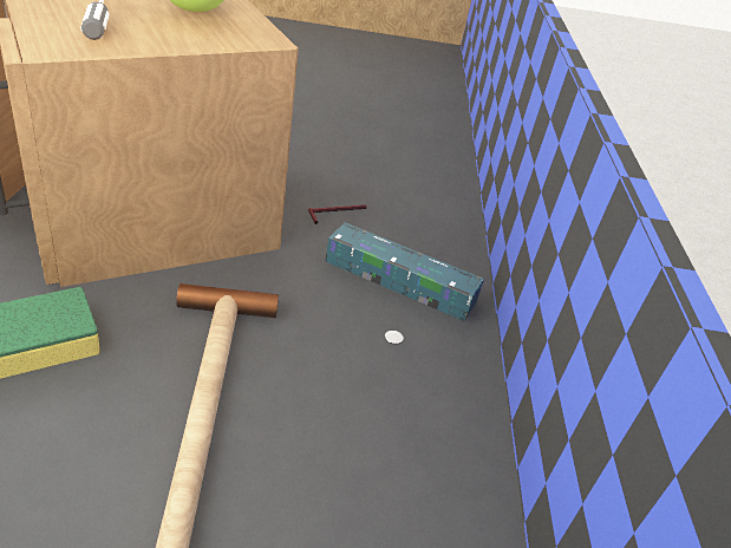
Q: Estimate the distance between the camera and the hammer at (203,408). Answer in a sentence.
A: In camera coordinates, the hammer at (203,408) has a depth of 23.9 inches.
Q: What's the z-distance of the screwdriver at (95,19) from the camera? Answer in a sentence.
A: The z-distance from the camera to the screwdriver at (95,19) is 24.9 inches.
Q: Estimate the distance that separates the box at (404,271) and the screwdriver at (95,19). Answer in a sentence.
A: The screwdriver at (95,19) lies at a distance from the box at (404,271) of about 16.7 inches.
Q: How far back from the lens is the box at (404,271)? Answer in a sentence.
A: By my estimate, the box at (404,271) is 31.5 inches from the camera.
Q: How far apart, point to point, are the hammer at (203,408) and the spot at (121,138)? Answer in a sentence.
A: The spot at (121,138) lies at a distance from the hammer at (203,408) of about 11.2 inches.
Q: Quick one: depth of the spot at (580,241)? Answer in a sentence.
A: The spot at (580,241) is at a depth of 22.6 inches.
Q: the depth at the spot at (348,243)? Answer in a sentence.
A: Measured from the camera, the spot at (348,243) is 32.4 inches away.
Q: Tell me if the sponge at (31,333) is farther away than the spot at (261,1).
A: Nope
